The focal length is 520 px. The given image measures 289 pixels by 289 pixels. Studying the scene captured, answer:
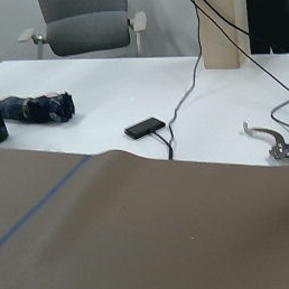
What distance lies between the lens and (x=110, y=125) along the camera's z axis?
1105mm

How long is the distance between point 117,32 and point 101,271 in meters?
2.088

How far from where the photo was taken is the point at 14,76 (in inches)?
60.14

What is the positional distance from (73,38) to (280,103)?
66.53 inches

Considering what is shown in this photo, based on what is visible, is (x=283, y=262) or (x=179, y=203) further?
(x=179, y=203)

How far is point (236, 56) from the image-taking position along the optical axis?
4.098ft

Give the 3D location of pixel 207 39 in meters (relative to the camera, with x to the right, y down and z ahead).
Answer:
(0.153, -0.252, 1.256)

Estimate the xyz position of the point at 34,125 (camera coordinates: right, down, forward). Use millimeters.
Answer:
(-247, -43, 1183)

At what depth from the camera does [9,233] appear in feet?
2.088

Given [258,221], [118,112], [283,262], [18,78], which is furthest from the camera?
[18,78]

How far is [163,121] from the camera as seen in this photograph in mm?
1073

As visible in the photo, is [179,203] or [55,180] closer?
[179,203]

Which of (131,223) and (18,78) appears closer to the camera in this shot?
(131,223)

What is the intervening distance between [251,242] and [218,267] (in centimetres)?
4.9

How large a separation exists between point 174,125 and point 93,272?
0.552m

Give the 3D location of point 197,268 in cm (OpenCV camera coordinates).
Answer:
(5.4, 12.5, 51.2)

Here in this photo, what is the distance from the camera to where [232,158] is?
891 millimetres

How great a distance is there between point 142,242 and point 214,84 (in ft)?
2.285

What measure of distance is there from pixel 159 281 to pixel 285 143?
456mm

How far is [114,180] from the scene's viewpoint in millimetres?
696

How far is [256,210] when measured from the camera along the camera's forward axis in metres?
0.576

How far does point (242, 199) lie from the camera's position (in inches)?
23.56

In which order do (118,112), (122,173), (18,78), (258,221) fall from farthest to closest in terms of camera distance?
(18,78) > (118,112) > (122,173) > (258,221)
